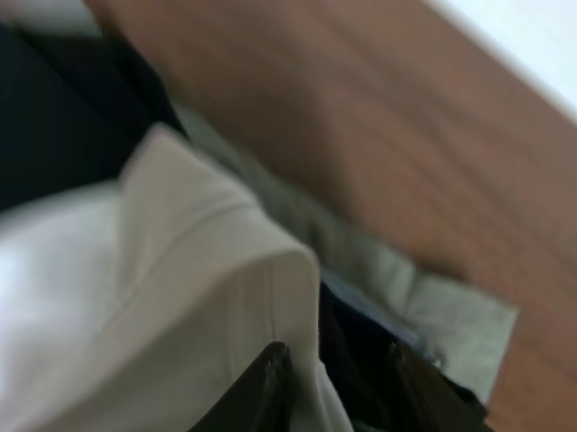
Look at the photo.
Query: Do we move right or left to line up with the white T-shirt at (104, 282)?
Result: Left
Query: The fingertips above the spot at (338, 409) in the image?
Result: Yes
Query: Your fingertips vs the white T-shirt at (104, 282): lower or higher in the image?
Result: Lower
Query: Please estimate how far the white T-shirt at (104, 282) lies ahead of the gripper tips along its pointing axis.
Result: Approx. 5.1 cm
